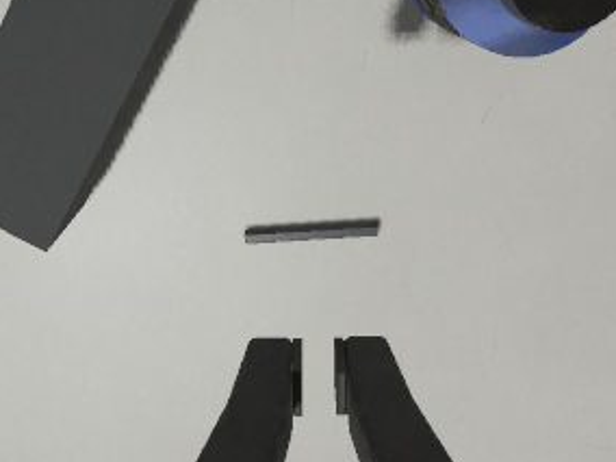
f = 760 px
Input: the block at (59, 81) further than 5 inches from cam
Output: Yes
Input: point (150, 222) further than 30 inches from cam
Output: No
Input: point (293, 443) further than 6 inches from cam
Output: Yes
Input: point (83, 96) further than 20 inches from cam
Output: No
